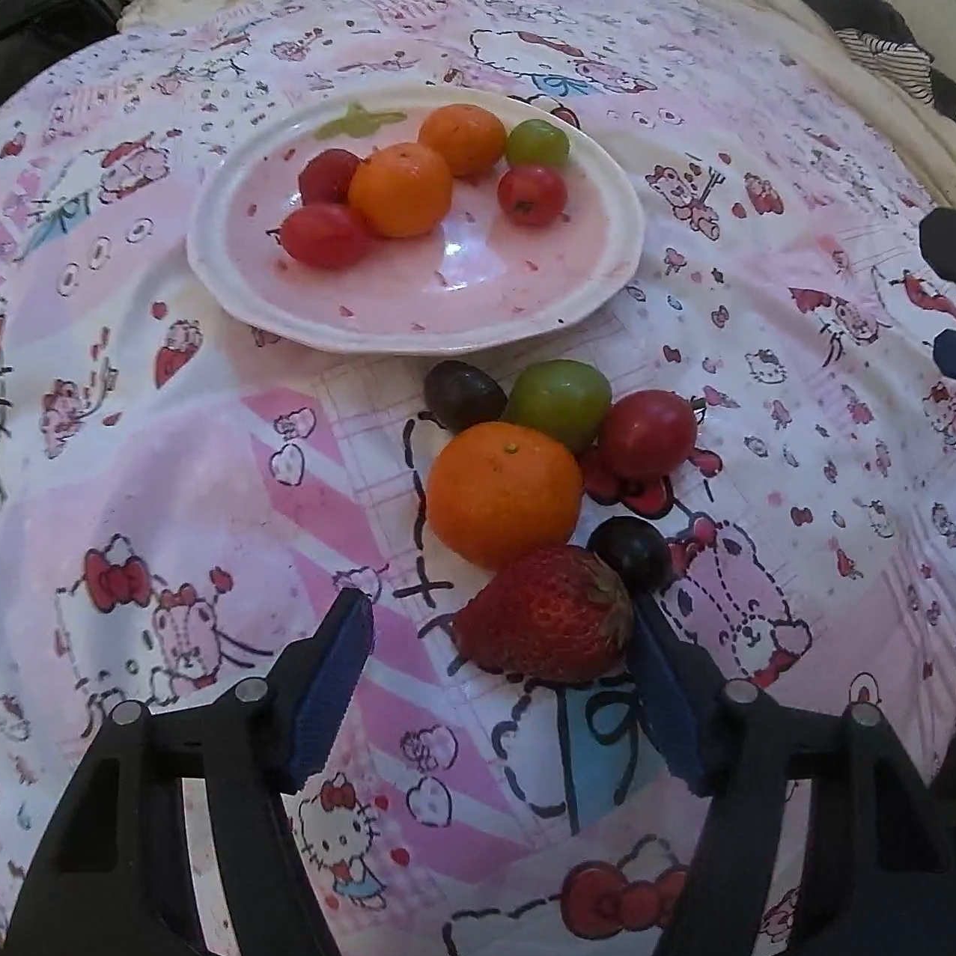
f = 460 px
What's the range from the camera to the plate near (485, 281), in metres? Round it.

roughly 0.18 metres

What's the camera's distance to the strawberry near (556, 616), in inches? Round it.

roughly 4 inches

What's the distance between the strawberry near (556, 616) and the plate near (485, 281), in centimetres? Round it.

roughly 14 centimetres

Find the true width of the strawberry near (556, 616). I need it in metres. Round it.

roughly 0.04 metres

